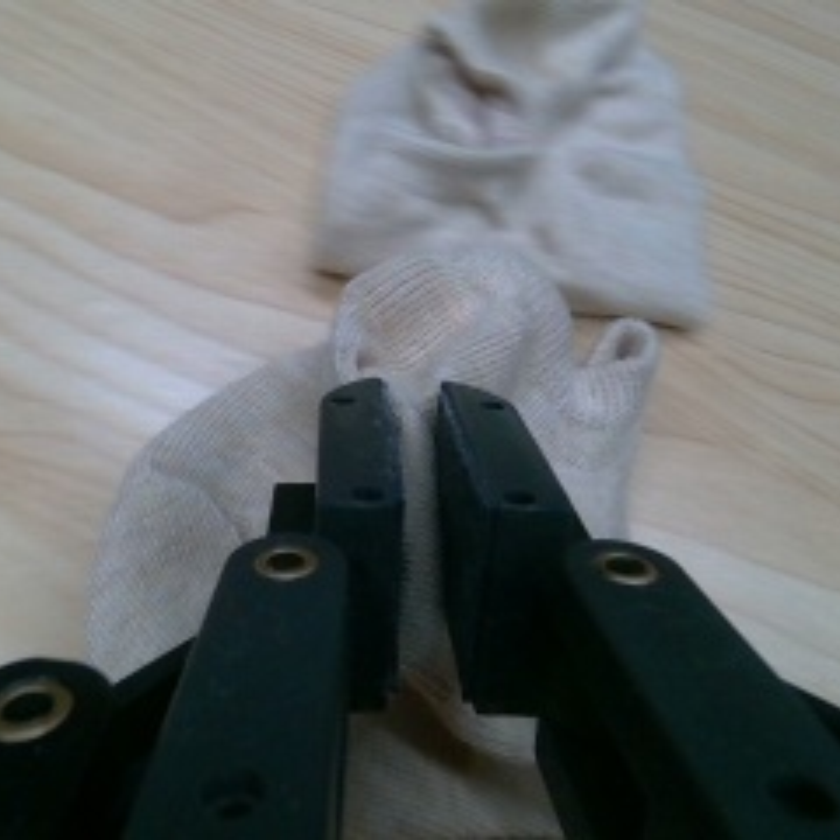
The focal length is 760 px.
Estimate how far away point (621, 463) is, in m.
0.13
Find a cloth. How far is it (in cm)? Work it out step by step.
Location: (512, 127)
Opposite edges: (338, 126), (686, 166)
Apparent size = √((686 − 338)² + (166 − 126)²) = 350 px
Physical size ≈ 8.3 cm
Depth = focal length × physical size / apparent size = 760 × 8.3 / 350 = 18.0 cm
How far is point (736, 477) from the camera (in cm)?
15.0
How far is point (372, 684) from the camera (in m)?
0.08
